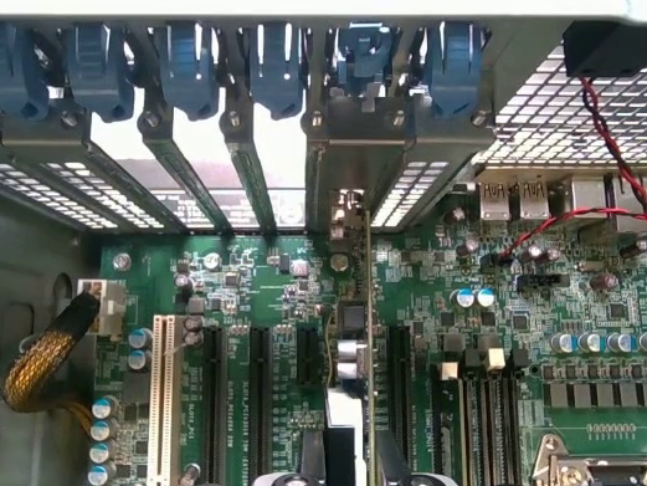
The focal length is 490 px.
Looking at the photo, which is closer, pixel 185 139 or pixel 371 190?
pixel 185 139

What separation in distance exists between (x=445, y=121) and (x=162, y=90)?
7.0 centimetres

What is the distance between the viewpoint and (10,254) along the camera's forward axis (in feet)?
0.55

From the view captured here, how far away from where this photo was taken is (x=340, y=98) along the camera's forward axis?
12.2 centimetres

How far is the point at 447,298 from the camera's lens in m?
0.23

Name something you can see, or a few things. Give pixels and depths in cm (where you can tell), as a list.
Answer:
- yellow braided cable (40, 369)
- silver bracket (352, 158): 13.5 cm
- twisted red-and-black wire (612, 148)

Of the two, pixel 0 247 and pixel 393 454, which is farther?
pixel 0 247

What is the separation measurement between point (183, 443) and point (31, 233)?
107 mm

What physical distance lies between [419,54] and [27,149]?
10.1 cm

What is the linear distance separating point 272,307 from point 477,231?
4.01 inches

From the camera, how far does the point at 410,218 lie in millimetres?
207

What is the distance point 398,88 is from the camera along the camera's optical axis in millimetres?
122

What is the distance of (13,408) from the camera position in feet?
0.51

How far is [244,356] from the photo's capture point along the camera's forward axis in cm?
21.8

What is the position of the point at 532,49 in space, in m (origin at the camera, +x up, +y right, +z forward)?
(0.045, 0.048, 0.115)

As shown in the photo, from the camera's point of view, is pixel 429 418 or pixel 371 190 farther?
pixel 429 418

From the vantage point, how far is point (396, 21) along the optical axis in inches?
3.39

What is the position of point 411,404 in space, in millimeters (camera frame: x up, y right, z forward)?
(-72, 39, 215)
